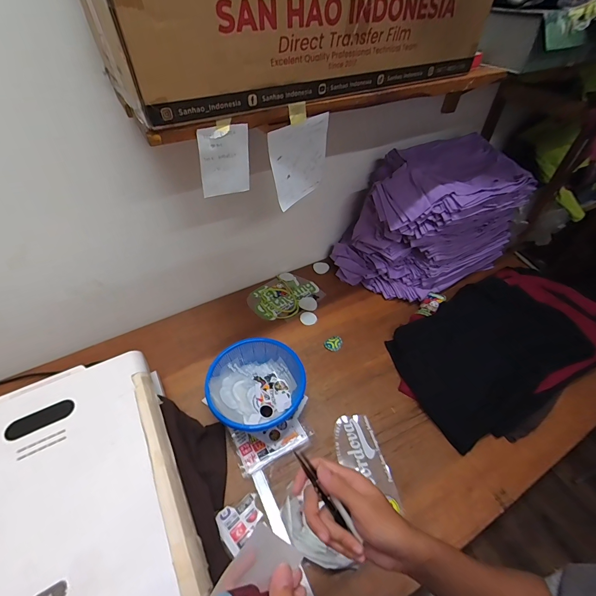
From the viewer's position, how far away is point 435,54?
0.545 meters

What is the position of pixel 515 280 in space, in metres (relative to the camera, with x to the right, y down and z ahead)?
(0.726, -0.060, 1.044)

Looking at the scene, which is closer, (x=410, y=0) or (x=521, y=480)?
(x=410, y=0)

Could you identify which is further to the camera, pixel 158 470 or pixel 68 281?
pixel 68 281

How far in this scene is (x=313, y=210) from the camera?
1118 millimetres

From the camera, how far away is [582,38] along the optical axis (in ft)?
1.927

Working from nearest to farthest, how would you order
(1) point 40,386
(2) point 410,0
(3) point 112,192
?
(2) point 410,0
(1) point 40,386
(3) point 112,192

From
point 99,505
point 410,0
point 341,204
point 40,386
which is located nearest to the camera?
point 410,0

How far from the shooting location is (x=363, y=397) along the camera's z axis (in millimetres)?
861

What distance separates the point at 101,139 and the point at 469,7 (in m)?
0.863

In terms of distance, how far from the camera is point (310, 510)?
333 millimetres

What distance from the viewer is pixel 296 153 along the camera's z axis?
1.781 feet

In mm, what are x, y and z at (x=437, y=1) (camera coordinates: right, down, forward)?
(218, -466, 490)

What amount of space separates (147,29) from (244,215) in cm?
67.5

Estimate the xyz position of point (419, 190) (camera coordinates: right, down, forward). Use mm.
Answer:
(330, -294, 853)

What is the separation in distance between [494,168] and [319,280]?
25.78 inches

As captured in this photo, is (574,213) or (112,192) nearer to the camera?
(112,192)

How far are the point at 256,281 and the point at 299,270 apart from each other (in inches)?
6.54

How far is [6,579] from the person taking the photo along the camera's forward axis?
0.476 metres

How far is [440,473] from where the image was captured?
736mm

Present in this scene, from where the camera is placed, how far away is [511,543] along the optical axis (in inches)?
49.81

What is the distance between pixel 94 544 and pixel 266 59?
0.781m

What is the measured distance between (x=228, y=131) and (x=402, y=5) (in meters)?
0.322
